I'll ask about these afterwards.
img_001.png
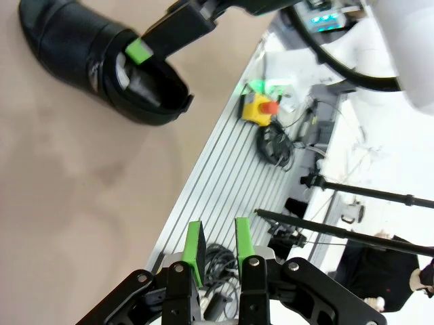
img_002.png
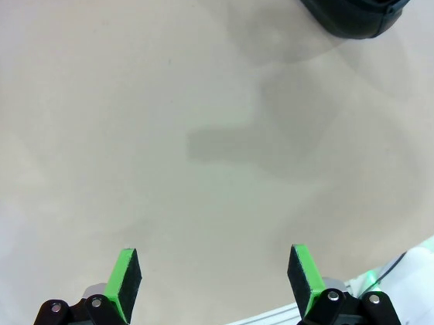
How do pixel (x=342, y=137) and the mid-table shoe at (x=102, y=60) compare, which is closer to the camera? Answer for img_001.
the mid-table shoe at (x=102, y=60)

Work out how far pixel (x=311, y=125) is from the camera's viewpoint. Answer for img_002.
about 26.9 centimeters

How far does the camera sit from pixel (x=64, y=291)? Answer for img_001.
about 28.4 centimeters

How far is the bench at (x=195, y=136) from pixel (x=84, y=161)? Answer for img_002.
about 13.8 centimeters

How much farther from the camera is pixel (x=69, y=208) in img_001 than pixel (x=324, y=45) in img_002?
4.5 centimeters

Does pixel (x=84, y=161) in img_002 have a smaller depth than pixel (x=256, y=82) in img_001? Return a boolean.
true

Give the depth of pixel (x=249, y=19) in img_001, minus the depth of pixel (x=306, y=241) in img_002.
16.8 centimeters

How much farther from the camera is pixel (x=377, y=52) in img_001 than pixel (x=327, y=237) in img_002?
13.2 centimeters

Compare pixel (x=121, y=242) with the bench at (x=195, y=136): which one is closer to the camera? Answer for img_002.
the bench at (x=195, y=136)

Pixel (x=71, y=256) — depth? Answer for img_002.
about 35.5 centimeters

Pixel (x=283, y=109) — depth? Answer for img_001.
about 77.9 centimeters

